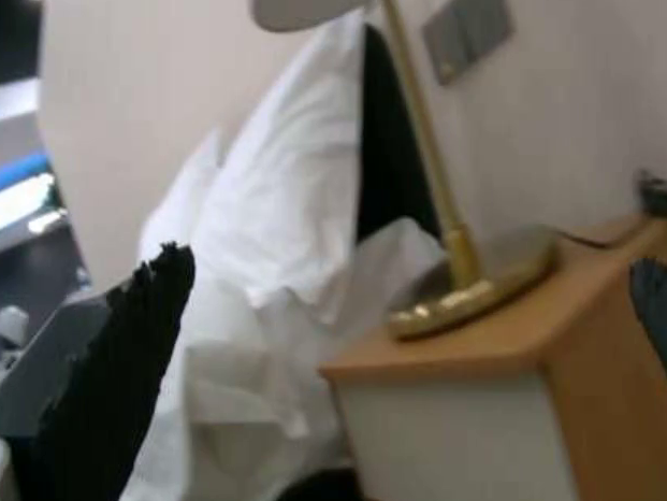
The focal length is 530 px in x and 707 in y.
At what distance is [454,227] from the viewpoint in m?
0.65

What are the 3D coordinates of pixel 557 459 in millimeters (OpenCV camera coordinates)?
(192, 134, 431)

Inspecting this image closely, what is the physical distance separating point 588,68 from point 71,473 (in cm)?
78.7

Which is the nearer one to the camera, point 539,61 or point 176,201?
point 539,61

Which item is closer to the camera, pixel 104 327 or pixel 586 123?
pixel 104 327

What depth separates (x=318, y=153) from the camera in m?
0.96

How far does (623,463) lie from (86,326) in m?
0.49

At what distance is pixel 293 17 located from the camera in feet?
2.33

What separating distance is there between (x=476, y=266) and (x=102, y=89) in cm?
221.2

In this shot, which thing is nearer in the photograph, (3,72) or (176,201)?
(176,201)

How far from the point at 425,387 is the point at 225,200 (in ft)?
2.08

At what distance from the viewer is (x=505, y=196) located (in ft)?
2.90

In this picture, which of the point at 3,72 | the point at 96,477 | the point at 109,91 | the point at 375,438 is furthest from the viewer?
the point at 3,72

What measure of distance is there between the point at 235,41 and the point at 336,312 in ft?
2.65

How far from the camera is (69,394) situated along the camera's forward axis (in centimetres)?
7.9

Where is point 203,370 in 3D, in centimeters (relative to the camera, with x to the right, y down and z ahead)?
(-14.9, 10.4, 61.2)

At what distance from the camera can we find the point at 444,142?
38.01 inches

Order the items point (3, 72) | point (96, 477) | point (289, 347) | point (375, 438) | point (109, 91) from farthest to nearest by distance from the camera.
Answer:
1. point (3, 72)
2. point (109, 91)
3. point (289, 347)
4. point (375, 438)
5. point (96, 477)

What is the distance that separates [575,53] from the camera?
731 millimetres

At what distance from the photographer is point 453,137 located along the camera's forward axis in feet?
3.11

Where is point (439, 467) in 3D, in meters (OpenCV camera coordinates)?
(0.119, 0.180, 0.569)

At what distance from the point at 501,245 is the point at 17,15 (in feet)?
18.52

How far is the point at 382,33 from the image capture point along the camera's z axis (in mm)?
1013
